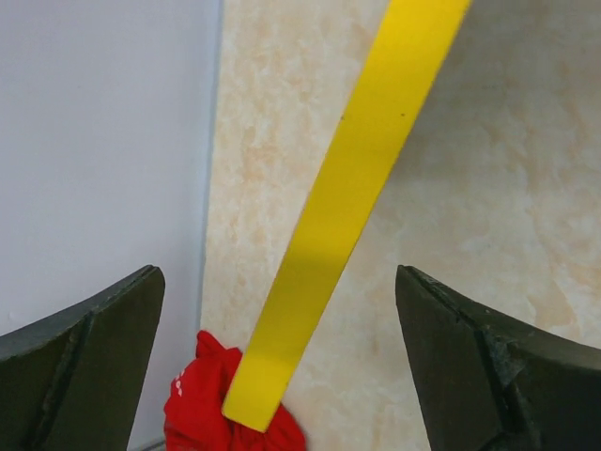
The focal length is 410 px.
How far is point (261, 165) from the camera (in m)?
0.544
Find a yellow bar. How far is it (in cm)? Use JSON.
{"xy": [420, 25], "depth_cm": 12.8}
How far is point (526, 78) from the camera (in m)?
0.324
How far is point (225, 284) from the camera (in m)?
0.603
